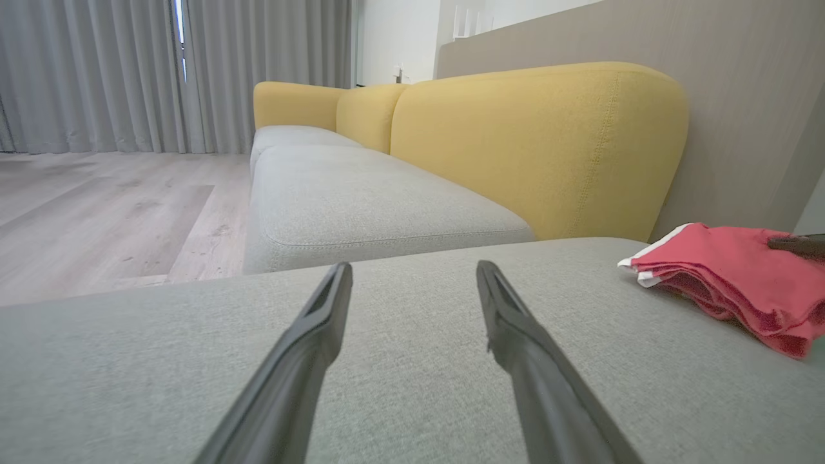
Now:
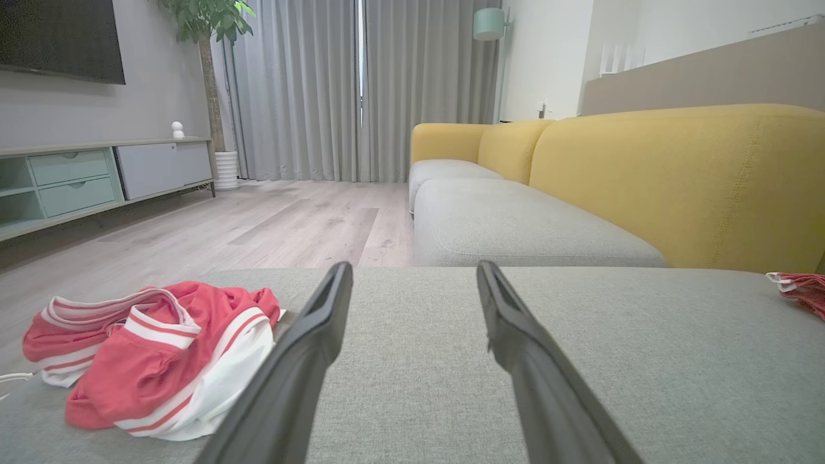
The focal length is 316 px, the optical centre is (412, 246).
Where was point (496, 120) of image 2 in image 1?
[353, 84]
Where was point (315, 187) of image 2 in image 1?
[122, 161]
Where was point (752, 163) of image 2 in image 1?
[611, 122]
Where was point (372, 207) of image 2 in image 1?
[205, 184]
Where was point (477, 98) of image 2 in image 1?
[332, 58]
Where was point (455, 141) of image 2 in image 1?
[308, 105]
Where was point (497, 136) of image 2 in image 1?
[354, 100]
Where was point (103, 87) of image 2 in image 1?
out of view
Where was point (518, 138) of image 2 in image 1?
[376, 103]
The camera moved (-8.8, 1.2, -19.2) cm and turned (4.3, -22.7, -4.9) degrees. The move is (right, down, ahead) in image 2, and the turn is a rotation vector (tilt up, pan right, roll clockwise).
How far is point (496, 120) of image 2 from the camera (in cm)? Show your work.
In image 1: (353, 84)
Lens distortion: small
Corrected for the turn = (353, 84) rotated by (-4.3, 22.7, 4.9) degrees = (493, 112)
Disparity in y = 112 − 120 = -8 px, too small to triangulate
Depth ≈ 338.4 cm
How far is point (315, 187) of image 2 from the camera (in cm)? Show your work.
In image 1: (122, 161)
Lens distortion: too large to triangulate
Depth ≈ 319.7 cm
